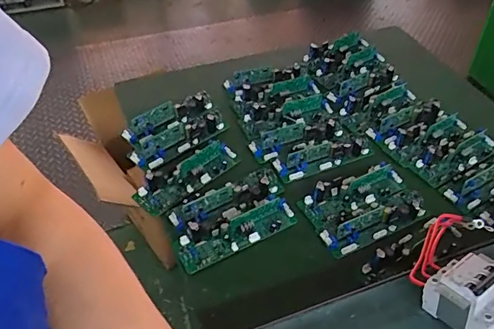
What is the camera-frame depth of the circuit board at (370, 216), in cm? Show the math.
Opposite edges: (320, 238), (417, 191)
Real size across the view ≈ 16.7 cm
Size in the image = √((417 - 320)² + (238 - 191)²) = 108 px
Focal length ≈ 440 px
Depth = focal length · real size / size in the image = 440 · 16.7 / 108 = 68.0 cm
